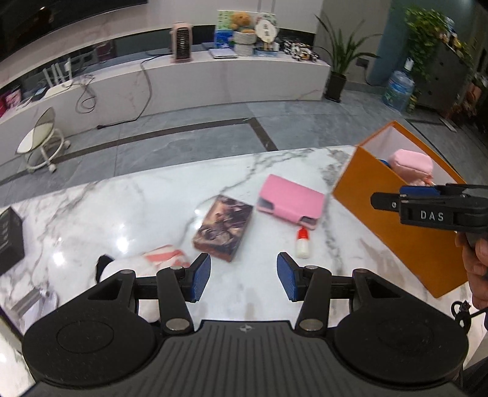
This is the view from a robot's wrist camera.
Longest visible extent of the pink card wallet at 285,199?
It comes to about 10.1 centimeters.
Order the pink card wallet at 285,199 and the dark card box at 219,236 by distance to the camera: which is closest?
Going with the dark card box.
